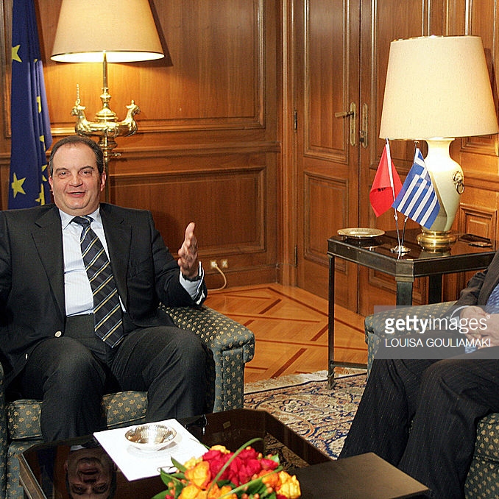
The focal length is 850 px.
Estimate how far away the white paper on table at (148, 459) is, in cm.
200.6
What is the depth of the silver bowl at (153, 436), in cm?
206.2
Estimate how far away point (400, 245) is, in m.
3.312
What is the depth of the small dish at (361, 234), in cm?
355.1
